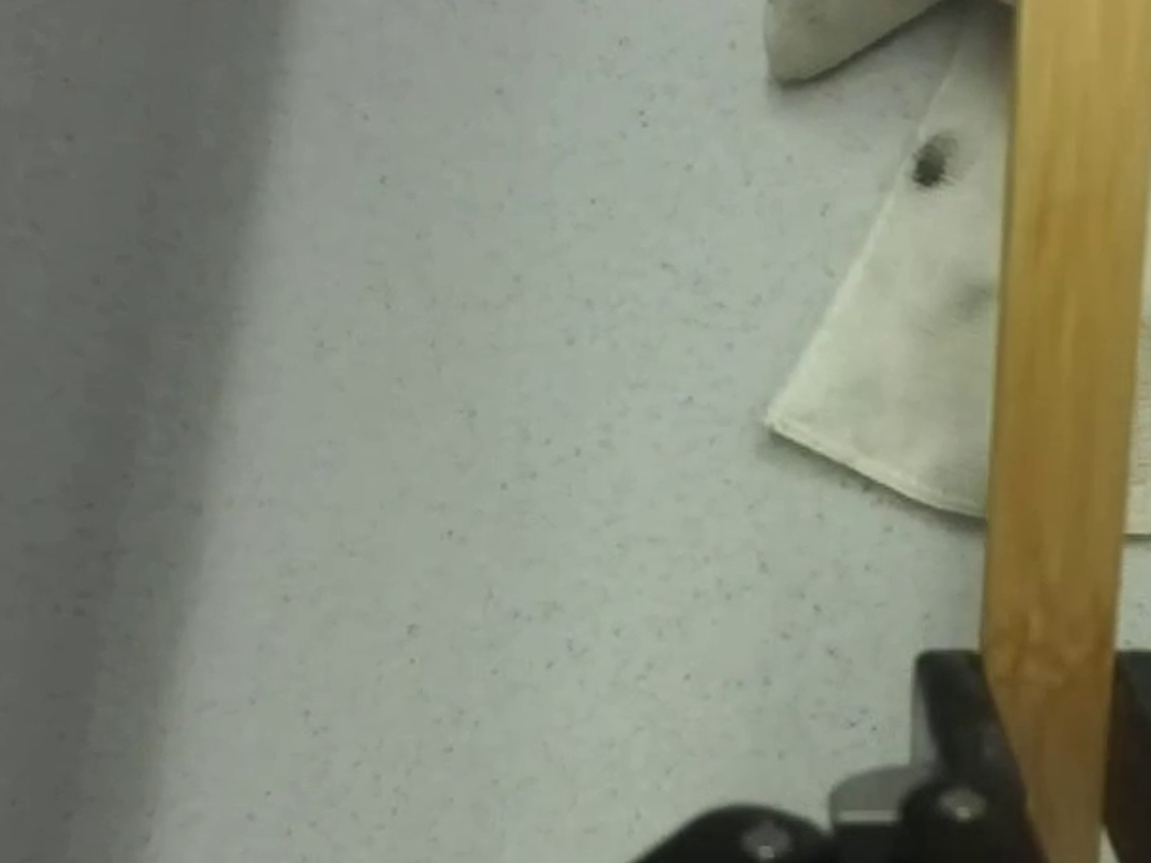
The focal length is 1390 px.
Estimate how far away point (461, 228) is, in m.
0.444
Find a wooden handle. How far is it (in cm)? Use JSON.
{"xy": [1098, 219], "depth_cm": 15.4}
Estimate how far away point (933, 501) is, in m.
0.340
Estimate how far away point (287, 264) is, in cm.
48.2
